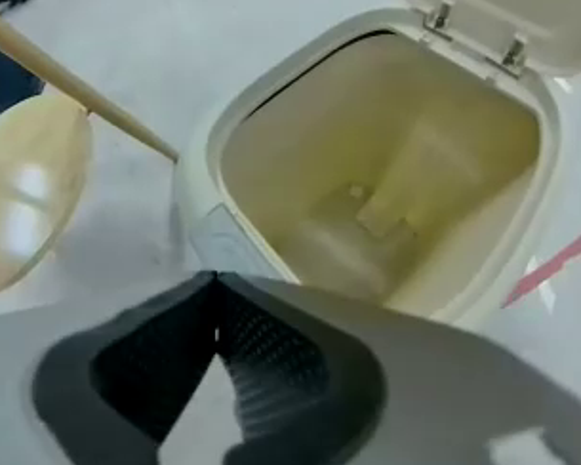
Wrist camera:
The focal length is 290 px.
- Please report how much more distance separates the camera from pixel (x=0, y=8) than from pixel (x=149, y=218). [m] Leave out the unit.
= 0.534
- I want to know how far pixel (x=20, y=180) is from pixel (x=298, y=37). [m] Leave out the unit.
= 0.817
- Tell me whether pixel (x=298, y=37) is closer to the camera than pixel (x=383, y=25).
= No
